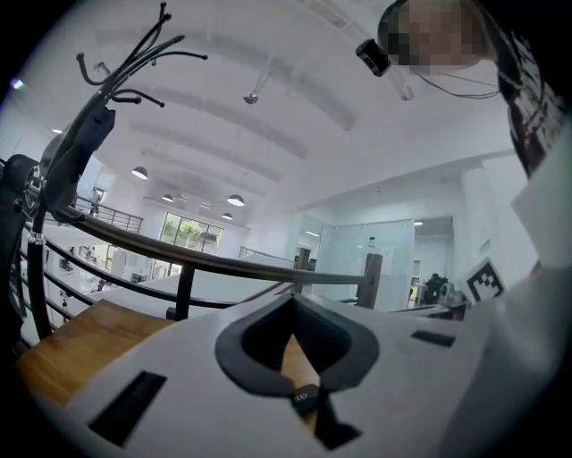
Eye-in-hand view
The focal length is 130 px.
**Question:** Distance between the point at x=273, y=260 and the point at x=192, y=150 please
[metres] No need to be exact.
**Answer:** roughly 4.51 metres

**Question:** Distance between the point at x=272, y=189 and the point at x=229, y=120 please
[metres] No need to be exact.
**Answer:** roughly 2.86 metres

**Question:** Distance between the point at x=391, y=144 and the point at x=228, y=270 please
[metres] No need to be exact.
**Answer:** roughly 2.48 metres

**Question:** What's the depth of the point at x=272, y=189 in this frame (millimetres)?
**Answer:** roughly 5166 millimetres

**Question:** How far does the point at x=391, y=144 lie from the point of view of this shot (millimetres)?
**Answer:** roughly 1498 millimetres

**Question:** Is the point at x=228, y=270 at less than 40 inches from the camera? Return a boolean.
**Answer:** true

